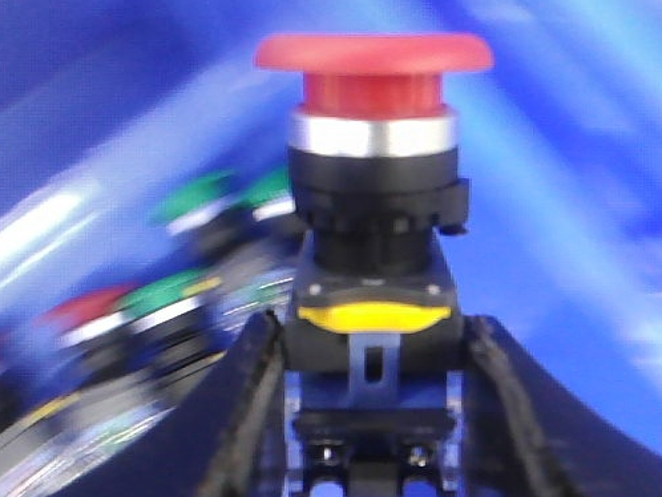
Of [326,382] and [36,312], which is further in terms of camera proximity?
[36,312]

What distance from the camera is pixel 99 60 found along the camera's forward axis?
0.328 meters

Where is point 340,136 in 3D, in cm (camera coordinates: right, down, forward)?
(0.2, -1.7, 9.9)

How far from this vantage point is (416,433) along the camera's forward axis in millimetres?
110

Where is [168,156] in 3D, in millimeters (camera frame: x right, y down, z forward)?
(-79, -45, 323)

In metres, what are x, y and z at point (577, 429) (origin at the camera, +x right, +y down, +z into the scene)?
(0.028, 0.021, 0.076)

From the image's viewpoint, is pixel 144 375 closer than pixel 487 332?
No

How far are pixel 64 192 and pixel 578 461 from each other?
298 millimetres

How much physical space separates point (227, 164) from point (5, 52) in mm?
104

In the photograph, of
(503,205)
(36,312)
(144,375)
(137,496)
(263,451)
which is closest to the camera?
(137,496)

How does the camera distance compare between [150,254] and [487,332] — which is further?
[150,254]

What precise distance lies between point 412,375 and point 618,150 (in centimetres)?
13.4

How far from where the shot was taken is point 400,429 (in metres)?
0.110

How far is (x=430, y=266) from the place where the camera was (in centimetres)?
10.9

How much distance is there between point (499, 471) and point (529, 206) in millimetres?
99

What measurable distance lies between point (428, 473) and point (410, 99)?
6.3 centimetres

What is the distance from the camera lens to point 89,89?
32.6 cm

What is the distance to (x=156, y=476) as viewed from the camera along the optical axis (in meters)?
0.068

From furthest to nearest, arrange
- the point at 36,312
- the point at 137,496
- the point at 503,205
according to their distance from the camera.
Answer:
the point at 36,312 → the point at 503,205 → the point at 137,496

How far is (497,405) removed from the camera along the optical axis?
90 millimetres

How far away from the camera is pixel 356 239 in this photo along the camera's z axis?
105 mm

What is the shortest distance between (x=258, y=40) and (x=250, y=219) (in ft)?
0.268

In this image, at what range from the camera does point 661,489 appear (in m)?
0.062
